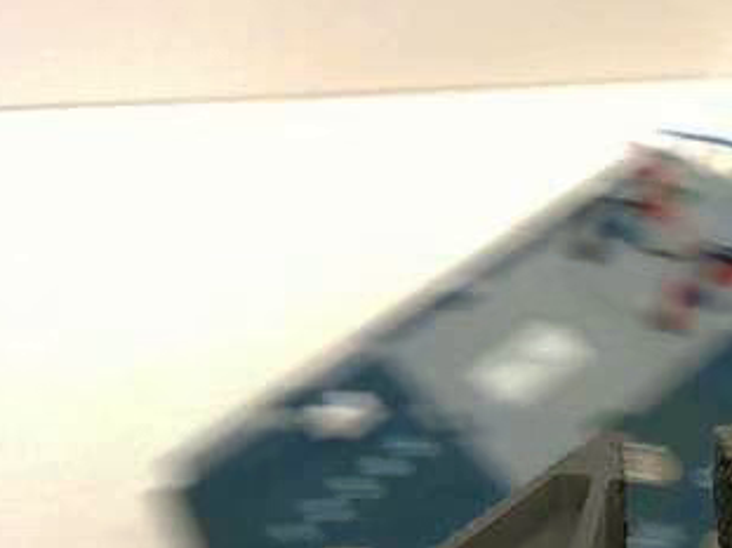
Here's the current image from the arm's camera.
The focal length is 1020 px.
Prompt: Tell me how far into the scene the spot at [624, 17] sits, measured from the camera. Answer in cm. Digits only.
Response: 66.0

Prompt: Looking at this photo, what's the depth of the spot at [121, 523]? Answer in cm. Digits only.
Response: 52.8

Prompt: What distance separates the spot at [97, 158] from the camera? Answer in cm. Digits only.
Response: 67.7

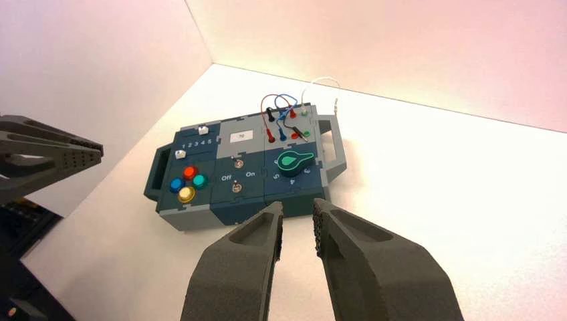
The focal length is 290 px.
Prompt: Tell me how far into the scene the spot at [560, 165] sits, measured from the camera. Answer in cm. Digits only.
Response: 48.6

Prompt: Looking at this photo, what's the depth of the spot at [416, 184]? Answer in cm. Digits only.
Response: 52.7

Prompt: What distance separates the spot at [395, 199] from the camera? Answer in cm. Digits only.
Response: 52.1

